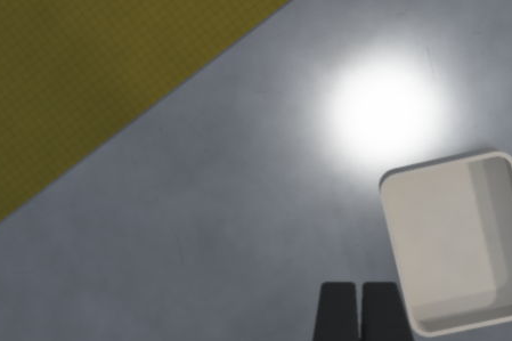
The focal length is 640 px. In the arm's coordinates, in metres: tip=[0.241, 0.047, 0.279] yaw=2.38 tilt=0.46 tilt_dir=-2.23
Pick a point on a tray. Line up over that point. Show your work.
Tray: at (462, 242)
Spot straight below the gripper: (352, 128)
Offset right in the image ≈ 0.070 m
Offset up in the image ≈ -0.074 m
Image right, in the arm's axes = (cos(yaw), sin(yaw)) = (cos(2.38), sin(2.38)) = (-0.724, 0.690)
Image up, in the arm's axes = (-sin(yaw), cos(yaw)) = (-0.690, -0.724)
Move = offset right × image right + offset up × image up = 0.070 × (-0.724, 0.690) + (-0.074) × (-0.690, -0.724) = (0.000, 0.102) m
Goal = tip + move = (0.241, 0.047) + (0.000, 0.102) = (0.241, 0.149) m
Distance to move = √(0.000² + 0.102²) = 0.102 m
Lined up to begin with (within 0.02 m)? 0.102 ≥ 0.02, so no
